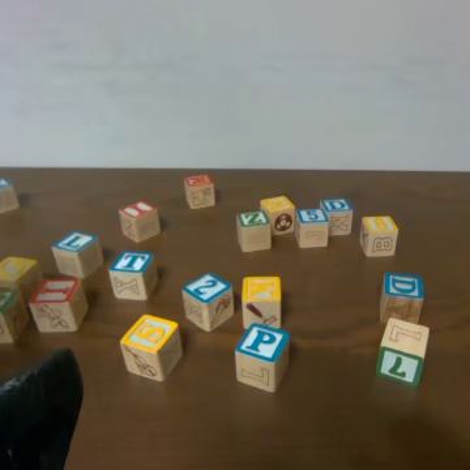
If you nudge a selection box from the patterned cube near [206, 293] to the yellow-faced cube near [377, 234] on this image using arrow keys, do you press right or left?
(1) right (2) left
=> (1) right
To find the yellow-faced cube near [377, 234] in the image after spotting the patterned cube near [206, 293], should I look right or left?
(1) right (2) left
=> (1) right
